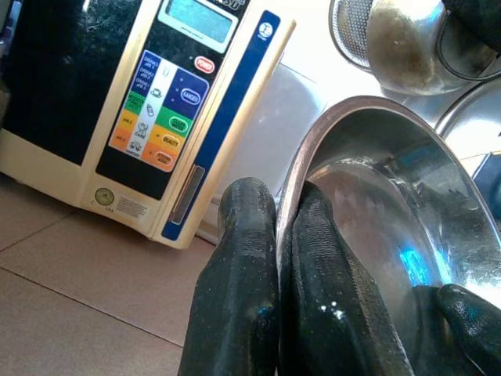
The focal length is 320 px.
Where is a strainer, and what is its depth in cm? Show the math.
Location: (351, 31)
Edges: (333, 34), (366, 35)
Apparent size = sqrt((366 - 333)^2 + (35 - 34)^2) = 33 px
Actual size: about 4.7 cm
Depth = focal length * actual size / apparent size = 320 * 4.7 / 33 = 45.6 cm
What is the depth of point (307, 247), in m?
0.068
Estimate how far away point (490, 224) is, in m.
0.172
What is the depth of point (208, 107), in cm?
31.3
